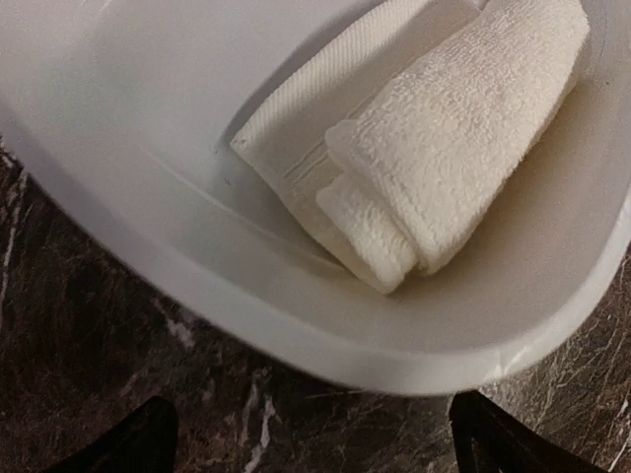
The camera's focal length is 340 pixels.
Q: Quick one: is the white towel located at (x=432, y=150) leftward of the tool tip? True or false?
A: False.
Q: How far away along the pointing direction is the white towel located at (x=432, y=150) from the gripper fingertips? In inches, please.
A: 0.8
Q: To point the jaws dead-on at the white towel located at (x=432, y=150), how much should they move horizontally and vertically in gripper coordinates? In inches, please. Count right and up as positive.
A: [1.2, 2.9]
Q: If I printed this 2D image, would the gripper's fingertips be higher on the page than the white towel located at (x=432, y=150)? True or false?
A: False.
